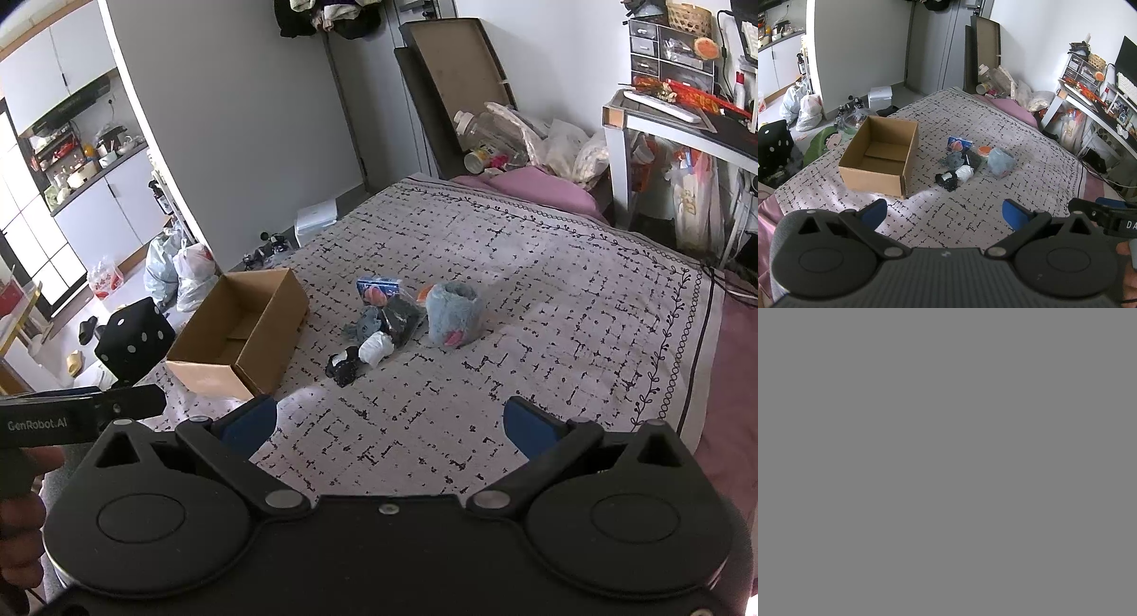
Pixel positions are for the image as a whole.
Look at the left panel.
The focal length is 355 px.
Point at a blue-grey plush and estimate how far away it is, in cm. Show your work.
Location: (452, 314)
Edges: (443, 281), (463, 345)
Size in the image = √((463 - 443)² + (345 - 281)²) = 67 px
Physical size ≈ 8.6 cm
Depth = focal length · physical size / size in the image = 355 · 8.6 / 67 = 45.6 cm
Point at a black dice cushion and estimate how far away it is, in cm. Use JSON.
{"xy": [135, 339], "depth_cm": 110.9}
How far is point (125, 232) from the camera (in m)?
1.996
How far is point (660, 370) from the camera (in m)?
0.351
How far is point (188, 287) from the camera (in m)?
1.461
